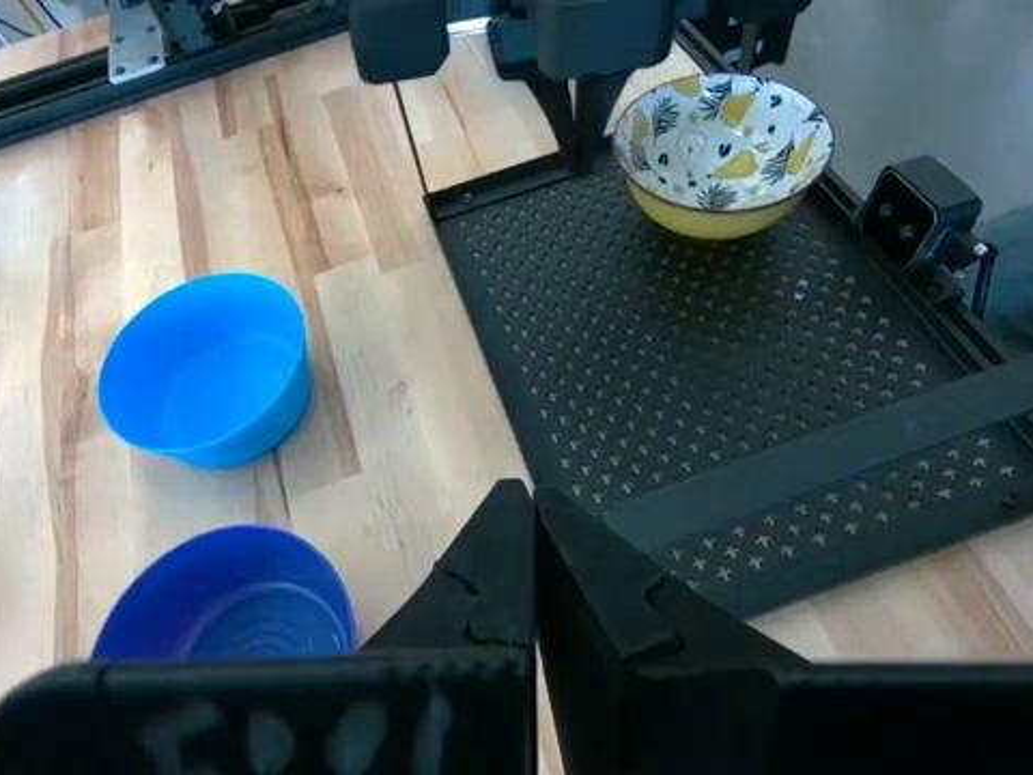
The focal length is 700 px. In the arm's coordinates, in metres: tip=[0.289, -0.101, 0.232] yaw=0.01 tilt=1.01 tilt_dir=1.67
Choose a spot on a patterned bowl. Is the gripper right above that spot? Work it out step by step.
Patterned bowl: pixel (719, 138)
Where the gripper would land: (578, 771)
Error right in the picture ≈ 0.120 m
Error up in the picture ≈ 0.345 m
Picture right, in the arm's axes = (cos(yaw), sin(yaw)) = (cos(0.01), sin(0.01)) = (1.000, 0.010)
Picture up, in the arm's axes = (-sin(yaw), cos(yaw)) = (-0.010, 1.000)
Move = error right · picture right + error up · picture up = 0.120 · (1.000, 0.010) + 0.345 · (-0.010, 1.000) = (0.117, 0.346) m
Goal = tip + move = (0.289, -0.101) + (0.117, 0.346) = (0.406, 0.245) m
Length of the move = √(0.117² + 0.346²) = 0.365 m
Lined up (within 0.02 m)? 0.365 ≥ 0.02, so no
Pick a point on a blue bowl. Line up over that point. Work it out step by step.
Blue bowl: pixel (203, 388)
Where the gripper would land: (578, 771)
Error right in the picture ≈ -0.208 m
Error up in the picture ≈ 0.209 m
Picture right, in the arm's axes = (cos(yaw), sin(yaw)) = (cos(0.01), sin(0.01)) = (1.000, 0.010)
Picture up, in the arm's axes = (-sin(yaw), cos(yaw)) = (-0.010, 1.000)
Move = error right · picture right + error up · picture up = -0.208 · (1.000, 0.010) + 0.209 · (-0.010, 1.000) = (-0.210, 0.207) m
Goal = tip + move = (0.289, -0.101) + (-0.210, 0.207) = (0.079, 0.106) m
Length of the move = √((-0.210)² + 0.207²) = 0.295 m
Already lined up (within 0.02 m)? 0.295 ≥ 0.02, so no
